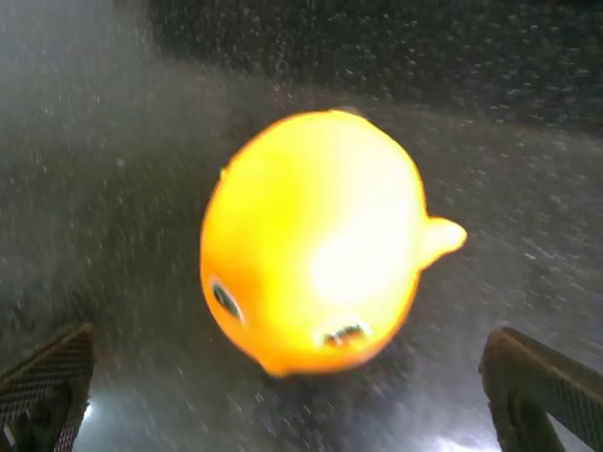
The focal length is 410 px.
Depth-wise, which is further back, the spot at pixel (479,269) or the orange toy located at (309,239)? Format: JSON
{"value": "spot at pixel (479,269)"}
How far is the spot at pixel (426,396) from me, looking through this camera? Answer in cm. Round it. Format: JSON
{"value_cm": 21}
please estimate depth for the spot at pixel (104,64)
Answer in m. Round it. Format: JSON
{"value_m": 0.28}
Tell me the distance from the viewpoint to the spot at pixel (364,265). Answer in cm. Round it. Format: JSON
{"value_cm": 10}
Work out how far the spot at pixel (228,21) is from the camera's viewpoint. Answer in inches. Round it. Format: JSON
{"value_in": 11}
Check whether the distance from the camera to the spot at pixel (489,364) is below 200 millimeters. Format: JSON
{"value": true}
